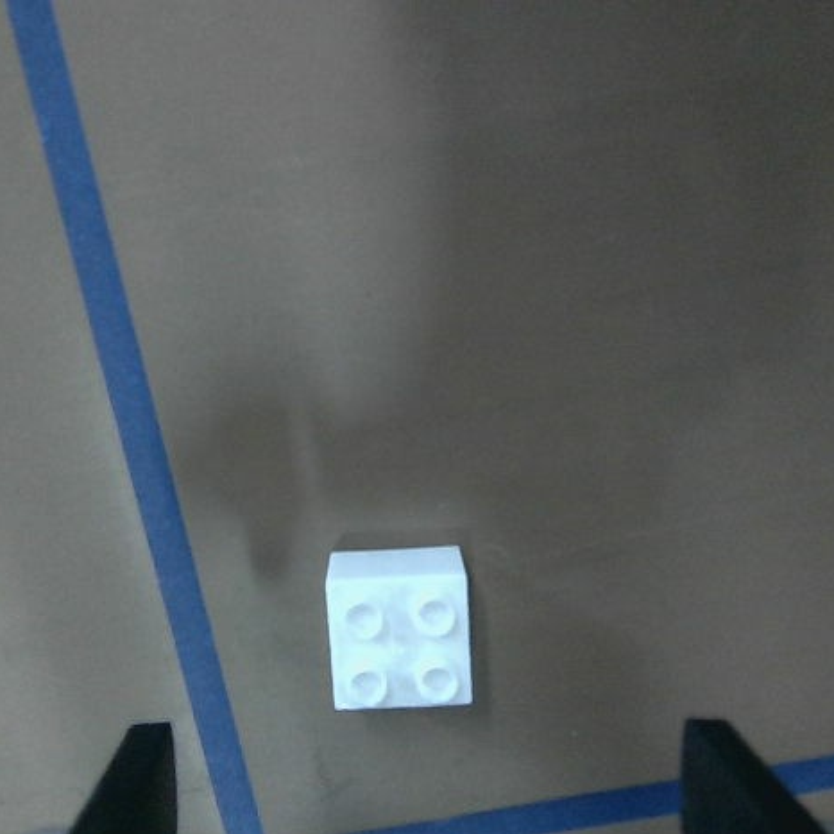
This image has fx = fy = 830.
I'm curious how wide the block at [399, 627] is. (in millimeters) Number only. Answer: 32
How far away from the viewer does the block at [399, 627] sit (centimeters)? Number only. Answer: 18.8
